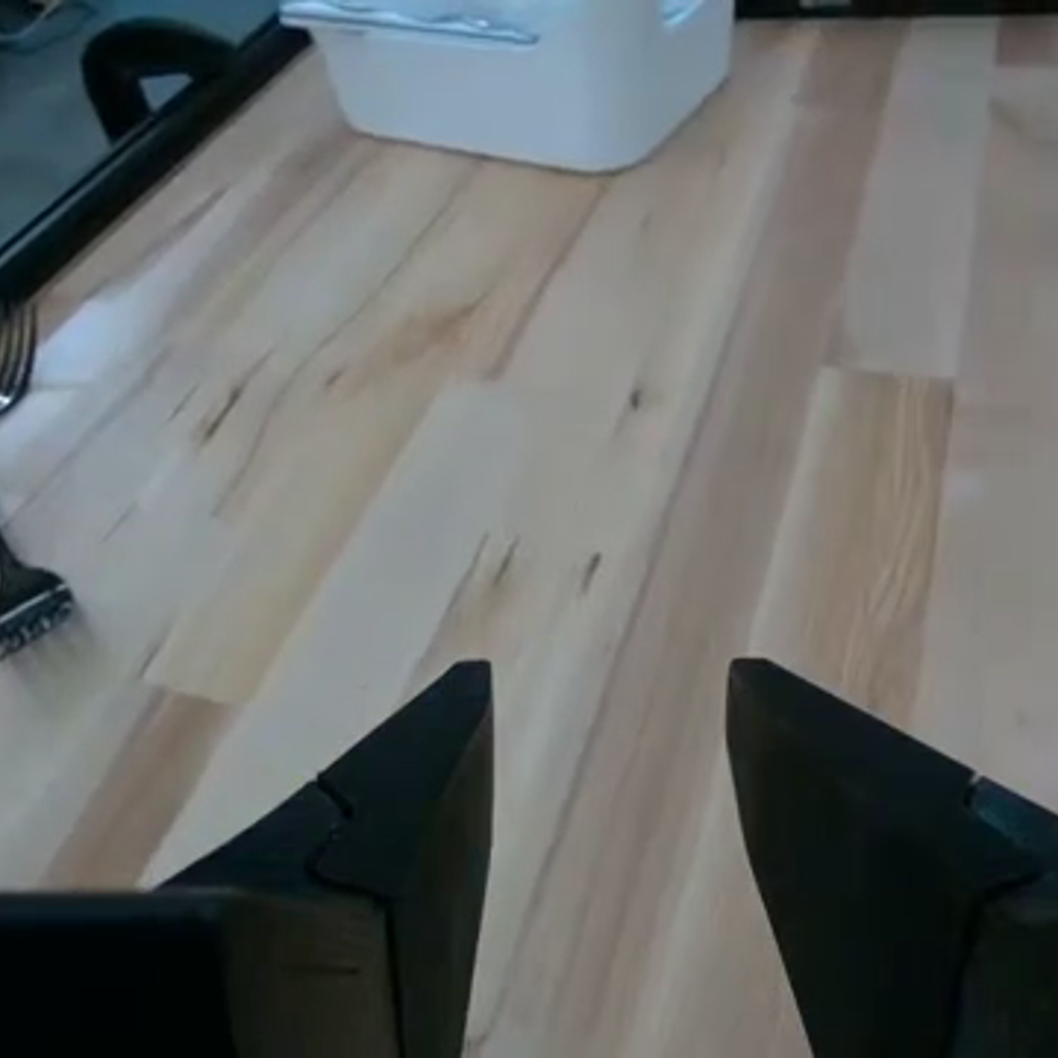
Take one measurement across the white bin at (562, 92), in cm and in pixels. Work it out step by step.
Actual span ≈ 19.5 cm
Edges: (333, 85), (718, 85)
Span in pixels = 718 - 333 = 385 px
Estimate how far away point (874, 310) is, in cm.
34.9
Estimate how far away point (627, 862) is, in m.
0.227
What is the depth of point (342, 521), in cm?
31.8
